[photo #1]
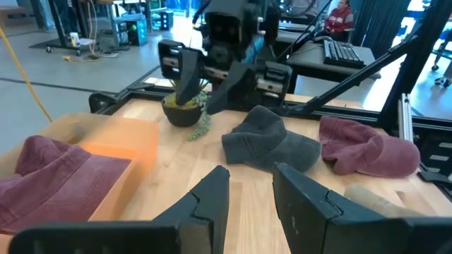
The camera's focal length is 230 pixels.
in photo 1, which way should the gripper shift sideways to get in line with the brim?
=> Right
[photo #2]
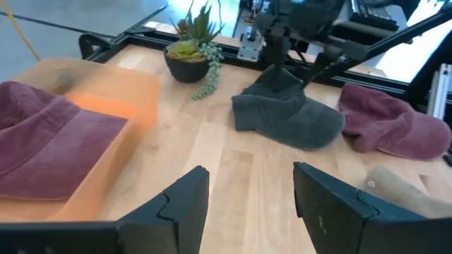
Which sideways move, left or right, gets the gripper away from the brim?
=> Right
